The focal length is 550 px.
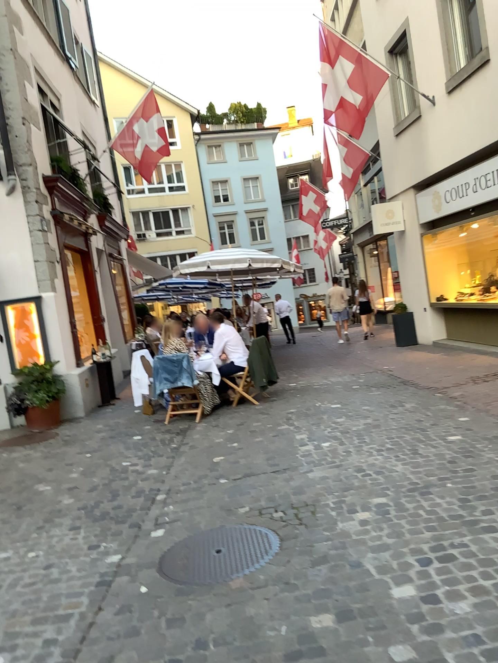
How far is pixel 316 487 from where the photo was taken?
402 centimetres

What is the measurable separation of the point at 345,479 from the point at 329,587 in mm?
1454

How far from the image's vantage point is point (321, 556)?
2.97 metres

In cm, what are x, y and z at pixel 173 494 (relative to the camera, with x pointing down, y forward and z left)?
(135, 438, 59)

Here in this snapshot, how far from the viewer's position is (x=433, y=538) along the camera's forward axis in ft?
9.71

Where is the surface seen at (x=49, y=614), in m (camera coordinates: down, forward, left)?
(1.48, 2.81, 1.01)

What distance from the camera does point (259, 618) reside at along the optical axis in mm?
2492

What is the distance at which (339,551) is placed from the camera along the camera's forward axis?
2990 mm

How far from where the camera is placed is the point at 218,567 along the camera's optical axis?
10.0 feet

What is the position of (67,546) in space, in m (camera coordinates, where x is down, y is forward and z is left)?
(1.45, 3.59, 1.17)

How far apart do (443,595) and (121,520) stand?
2.33 meters

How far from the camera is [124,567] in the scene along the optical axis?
324 centimetres

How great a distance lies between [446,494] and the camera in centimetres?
352

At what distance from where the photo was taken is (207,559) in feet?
10.3
